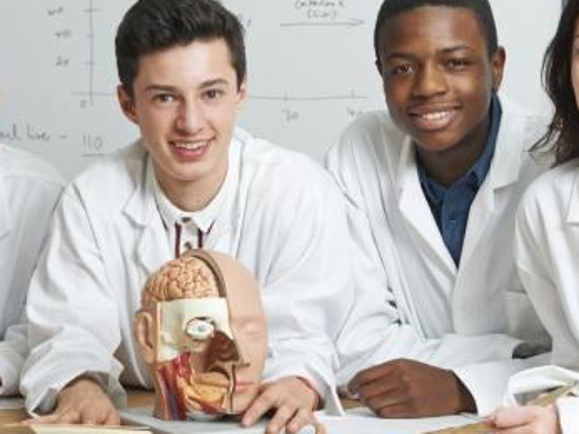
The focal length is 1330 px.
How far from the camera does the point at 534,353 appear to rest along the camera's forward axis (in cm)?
228

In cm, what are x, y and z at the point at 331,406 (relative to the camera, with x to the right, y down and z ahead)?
(6, 29, 203)

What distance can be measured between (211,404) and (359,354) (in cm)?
46

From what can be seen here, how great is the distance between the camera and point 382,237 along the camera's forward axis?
2397 mm

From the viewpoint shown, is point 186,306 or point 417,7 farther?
point 417,7

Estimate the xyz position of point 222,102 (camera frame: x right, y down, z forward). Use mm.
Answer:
(-107, -183, 2129)

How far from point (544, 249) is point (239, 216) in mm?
519

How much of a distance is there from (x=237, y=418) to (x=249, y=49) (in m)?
1.66

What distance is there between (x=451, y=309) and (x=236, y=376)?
0.62m

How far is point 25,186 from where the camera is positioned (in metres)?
2.51

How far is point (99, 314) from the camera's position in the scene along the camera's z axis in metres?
2.18

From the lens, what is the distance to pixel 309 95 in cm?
336

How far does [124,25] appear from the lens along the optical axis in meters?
2.17

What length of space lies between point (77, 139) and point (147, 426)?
1684mm

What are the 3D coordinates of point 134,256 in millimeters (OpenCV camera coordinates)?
(-260, 66, 2231)

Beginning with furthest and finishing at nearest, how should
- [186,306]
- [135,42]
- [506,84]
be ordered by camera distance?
[506,84] > [135,42] > [186,306]

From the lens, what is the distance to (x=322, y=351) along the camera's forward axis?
2.10m

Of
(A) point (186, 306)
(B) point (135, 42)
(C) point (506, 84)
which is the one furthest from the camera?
(C) point (506, 84)

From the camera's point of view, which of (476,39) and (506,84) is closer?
(476,39)

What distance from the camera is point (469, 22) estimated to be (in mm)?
2324

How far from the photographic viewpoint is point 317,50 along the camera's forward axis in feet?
11.0

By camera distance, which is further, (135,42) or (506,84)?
(506,84)

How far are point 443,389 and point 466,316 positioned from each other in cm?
29
